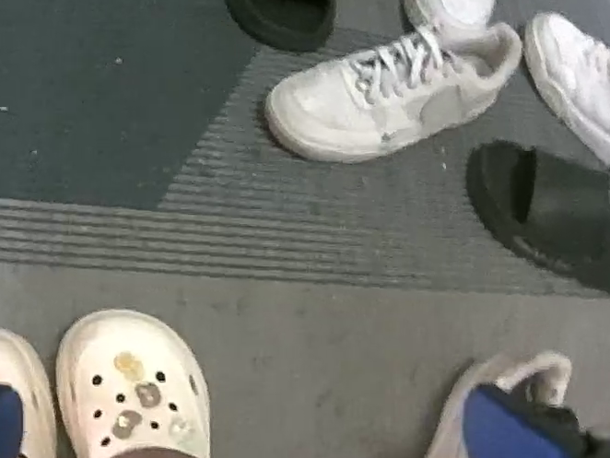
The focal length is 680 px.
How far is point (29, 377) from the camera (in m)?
0.468
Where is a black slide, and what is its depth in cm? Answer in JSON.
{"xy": [548, 208], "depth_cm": 65.6}
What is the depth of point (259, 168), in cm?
64.5
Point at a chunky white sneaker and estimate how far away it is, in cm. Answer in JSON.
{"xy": [369, 104], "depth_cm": 63.8}
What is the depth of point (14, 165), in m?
0.583
